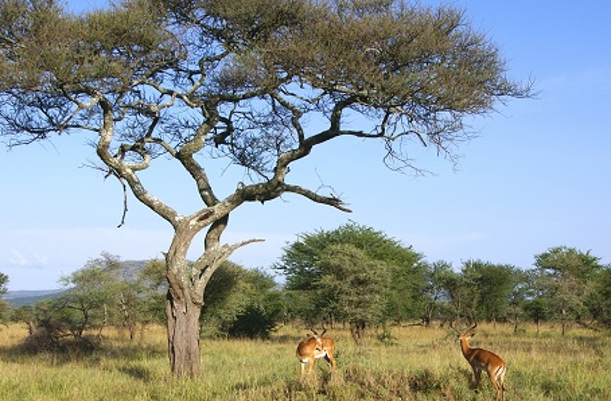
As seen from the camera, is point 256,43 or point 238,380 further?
point 256,43

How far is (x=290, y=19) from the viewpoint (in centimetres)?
1436

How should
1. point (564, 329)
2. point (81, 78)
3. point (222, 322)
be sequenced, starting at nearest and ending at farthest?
point (81, 78) < point (222, 322) < point (564, 329)

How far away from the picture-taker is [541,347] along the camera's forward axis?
789 inches

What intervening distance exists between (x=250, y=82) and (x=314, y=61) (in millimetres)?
1356

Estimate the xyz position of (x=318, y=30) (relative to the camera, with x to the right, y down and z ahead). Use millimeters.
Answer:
(234, -3179, 13635)

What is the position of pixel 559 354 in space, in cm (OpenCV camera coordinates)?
(571, 348, 1669)

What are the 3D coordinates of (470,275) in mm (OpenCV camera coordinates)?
(8600, 3909, 38454)

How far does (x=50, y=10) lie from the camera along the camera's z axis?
13335 mm

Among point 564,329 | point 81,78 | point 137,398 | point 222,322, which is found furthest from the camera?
point 564,329

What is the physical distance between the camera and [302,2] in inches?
554

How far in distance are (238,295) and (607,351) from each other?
13107 mm

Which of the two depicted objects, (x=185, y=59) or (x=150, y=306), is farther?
(x=150, y=306)

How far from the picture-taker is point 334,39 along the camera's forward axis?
13.4 metres

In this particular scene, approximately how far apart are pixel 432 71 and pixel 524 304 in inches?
1107

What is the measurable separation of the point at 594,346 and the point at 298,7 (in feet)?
41.8

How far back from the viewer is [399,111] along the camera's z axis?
13.8 meters

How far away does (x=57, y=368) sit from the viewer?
1460 centimetres

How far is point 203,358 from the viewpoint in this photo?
1749 centimetres

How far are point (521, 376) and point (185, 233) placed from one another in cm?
635

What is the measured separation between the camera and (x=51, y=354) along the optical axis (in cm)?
1735

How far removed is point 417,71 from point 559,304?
2202cm

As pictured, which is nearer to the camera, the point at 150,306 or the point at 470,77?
the point at 470,77
